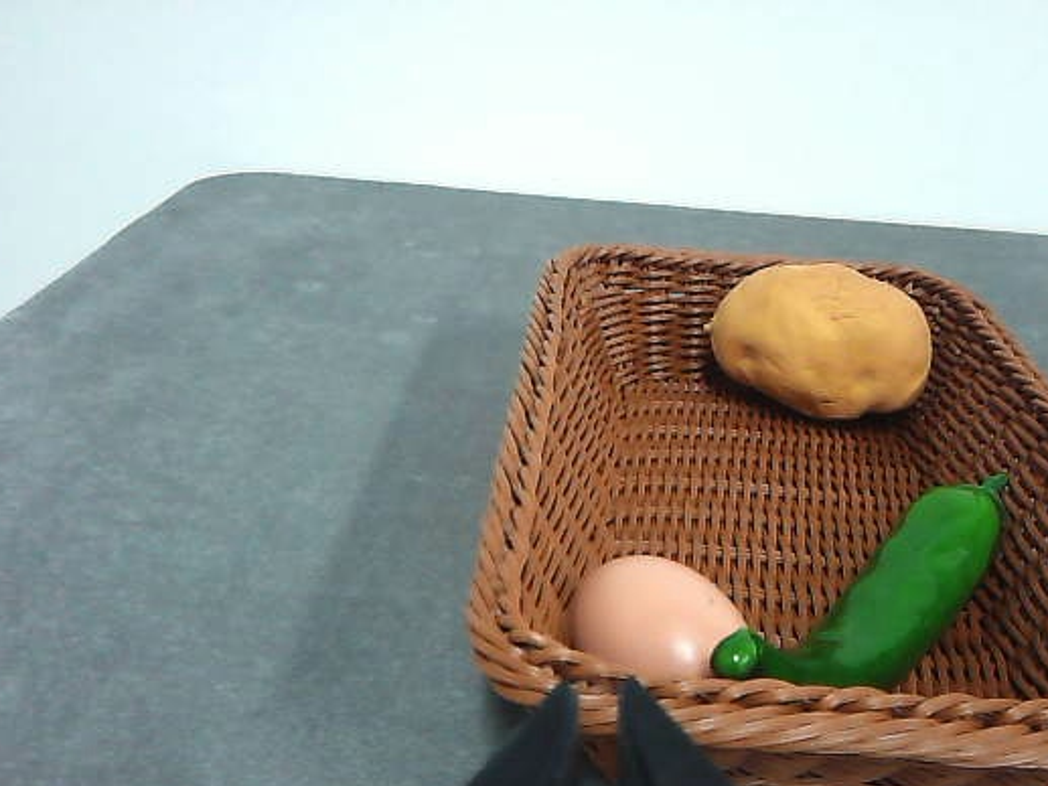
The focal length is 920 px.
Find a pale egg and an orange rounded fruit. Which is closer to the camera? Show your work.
Pale egg: at (651, 618), depth ≈ 24.4 cm
Orange rounded fruit: at (819, 341), depth ≈ 37.5 cm
Depths: 24.4 < 37.5
Closer to the camera: pale egg
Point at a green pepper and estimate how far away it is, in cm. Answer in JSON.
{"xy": [890, 596], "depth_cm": 27.3}
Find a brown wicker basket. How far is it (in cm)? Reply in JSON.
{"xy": [542, 466], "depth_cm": 27.5}
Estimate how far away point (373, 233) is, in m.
0.612
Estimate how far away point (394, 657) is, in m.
0.288
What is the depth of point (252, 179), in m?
0.693
